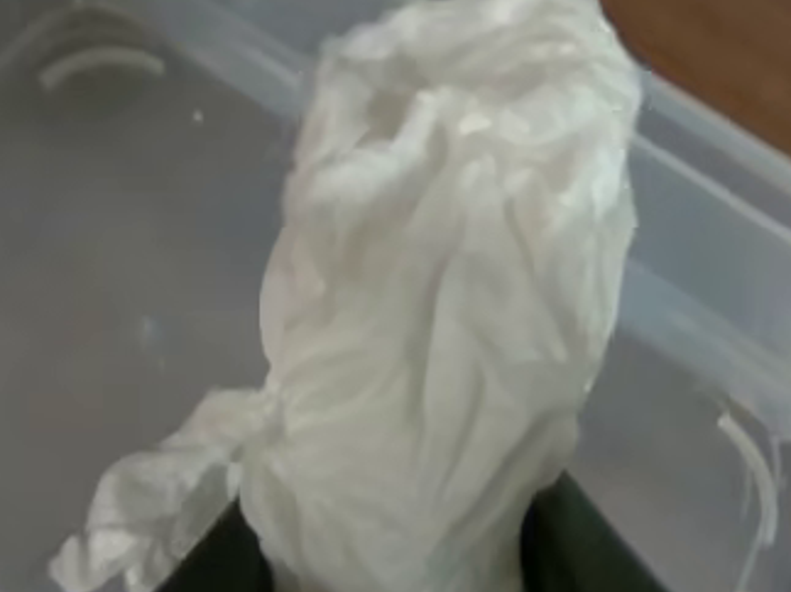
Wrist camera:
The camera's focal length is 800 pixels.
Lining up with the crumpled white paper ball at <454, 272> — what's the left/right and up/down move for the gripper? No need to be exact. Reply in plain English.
Needs 0 inches right and 1 inch up to point at the crumpled white paper ball at <454, 272>.
